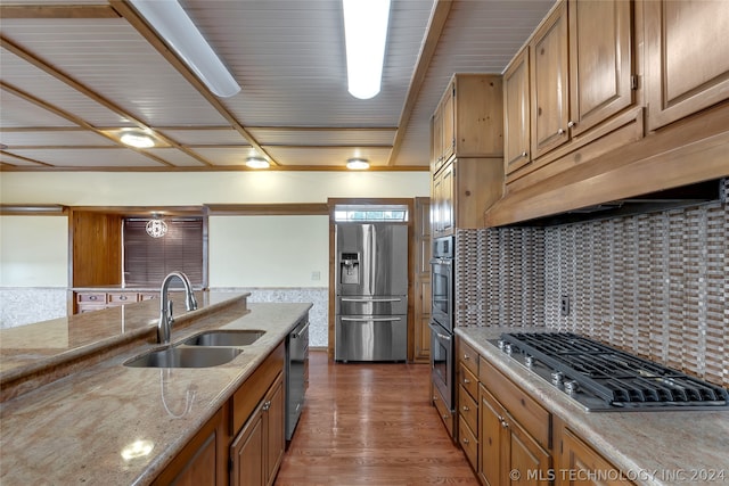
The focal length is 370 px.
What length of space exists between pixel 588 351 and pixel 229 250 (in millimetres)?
4450

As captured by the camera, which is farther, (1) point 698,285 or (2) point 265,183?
(2) point 265,183

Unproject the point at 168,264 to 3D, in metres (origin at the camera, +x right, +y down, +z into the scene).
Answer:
(-3.42, 0.38, 6.44)

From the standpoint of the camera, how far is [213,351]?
75.7 inches

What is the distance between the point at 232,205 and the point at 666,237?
4.65 m

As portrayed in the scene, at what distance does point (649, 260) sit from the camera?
159cm

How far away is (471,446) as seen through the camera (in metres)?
2.17

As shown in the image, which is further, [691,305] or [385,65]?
[385,65]

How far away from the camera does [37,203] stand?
5.05 meters

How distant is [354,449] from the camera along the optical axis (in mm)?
2568

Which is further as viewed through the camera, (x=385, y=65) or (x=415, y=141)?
(x=415, y=141)

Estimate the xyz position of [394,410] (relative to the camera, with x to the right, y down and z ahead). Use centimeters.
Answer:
(26, 144, 319)

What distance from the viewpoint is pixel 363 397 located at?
3488 millimetres

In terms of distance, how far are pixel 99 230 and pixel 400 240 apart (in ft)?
15.1

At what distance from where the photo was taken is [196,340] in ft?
7.29

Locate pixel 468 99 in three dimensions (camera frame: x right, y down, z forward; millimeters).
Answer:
(694, -955, 2465)

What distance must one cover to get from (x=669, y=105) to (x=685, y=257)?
65cm

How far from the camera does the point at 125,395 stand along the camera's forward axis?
3.91 feet

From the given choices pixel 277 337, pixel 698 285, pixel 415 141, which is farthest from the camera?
pixel 415 141

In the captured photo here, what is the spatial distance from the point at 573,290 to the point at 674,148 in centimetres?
139

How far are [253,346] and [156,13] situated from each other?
1637 millimetres

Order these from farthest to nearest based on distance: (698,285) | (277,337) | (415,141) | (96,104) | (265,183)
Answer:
(265,183), (415,141), (96,104), (277,337), (698,285)

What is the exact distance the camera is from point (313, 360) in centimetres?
471
